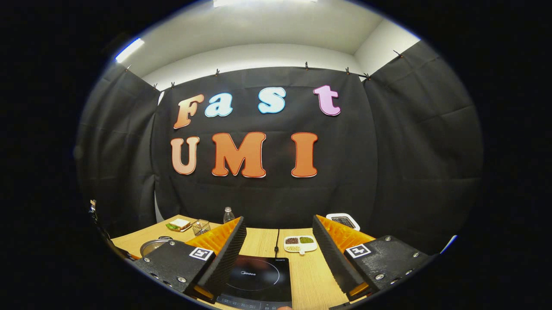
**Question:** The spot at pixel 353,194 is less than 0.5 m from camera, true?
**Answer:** no

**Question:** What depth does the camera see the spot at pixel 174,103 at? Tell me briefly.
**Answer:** 0.860 m or so.

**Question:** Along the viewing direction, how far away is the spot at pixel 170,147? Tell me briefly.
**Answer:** The depth is 0.830 m.

